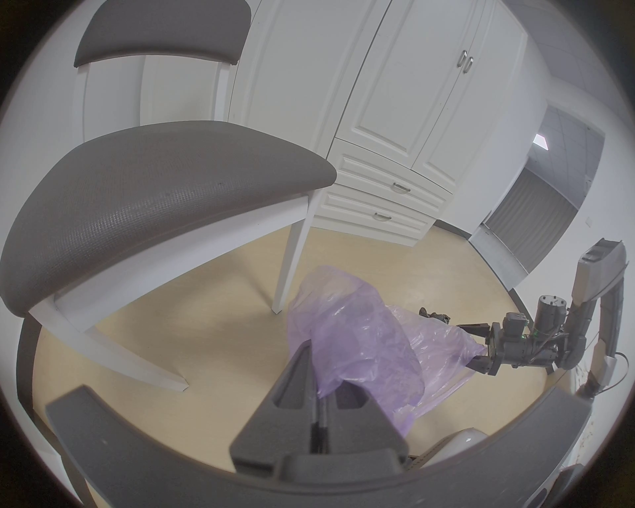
camera to point (x=344, y=222) distance pls
A. 1279 millimeters
B. 901 millimeters
B
Need the farther of point (x=368, y=126) and point (x=442, y=205) from the camera.
A. point (x=442, y=205)
B. point (x=368, y=126)
A
How far away from the viewer does point (x=329, y=104) sit?
A. 814 millimeters
B. 488 millimeters
B
Need depth of point (x=285, y=104) from the camera.
A. 471 millimeters
B. 272 millimeters
A
Point (x=245, y=284) — depth?
A. 980 millimeters
B. 536 millimeters
C. 160 millimeters
D. 293 millimeters
B
